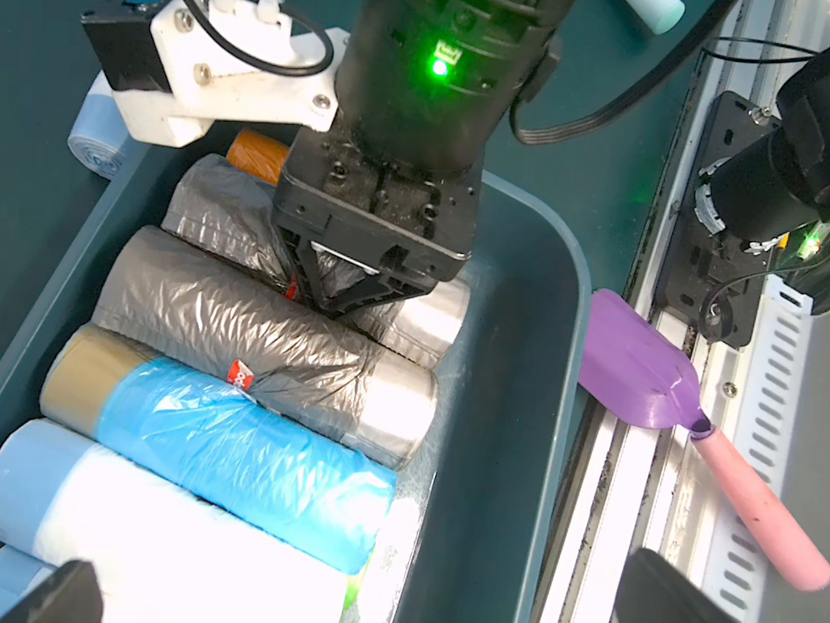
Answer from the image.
1. find the forward offset of the white roll at [197, 579] from the fingertips along the gripper's axis
Report lengths in centimeters. Roughly is fine.
7 cm
2. Is the white roll at [197, 579] leftwards compared to the claw? Yes or no?
yes
3. Where does the grey roll at [176, 298] sit, left or right, with respect to the gripper?
left
4. Looking down the gripper's axis, how far ahead of the tips is the grey roll at [176, 298] in centimeters? Roughly is fine.
13 cm
5. From the wrist camera's point of view, how high or low is the white roll at [197, 579] relative to the gripper's aim in centimeters? Roughly is fine.
down by 10 cm
